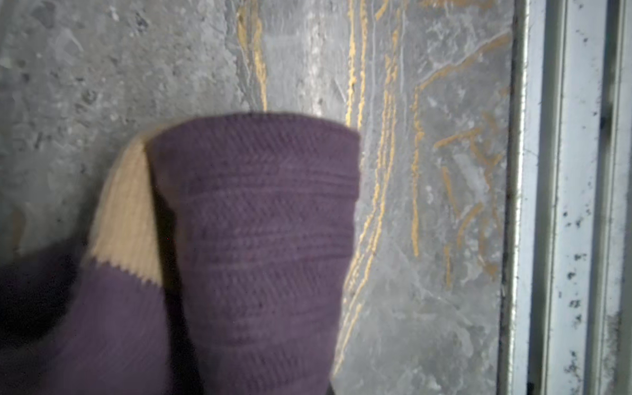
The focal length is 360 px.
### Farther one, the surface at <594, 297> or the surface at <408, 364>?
The surface at <594, 297>.

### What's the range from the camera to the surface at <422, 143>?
About 12 cm.

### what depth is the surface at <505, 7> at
About 13 cm.

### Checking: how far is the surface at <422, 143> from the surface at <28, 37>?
About 11 cm.

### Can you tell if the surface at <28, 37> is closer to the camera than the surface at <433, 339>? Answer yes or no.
Yes.

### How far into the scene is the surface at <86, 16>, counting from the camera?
About 8 cm.

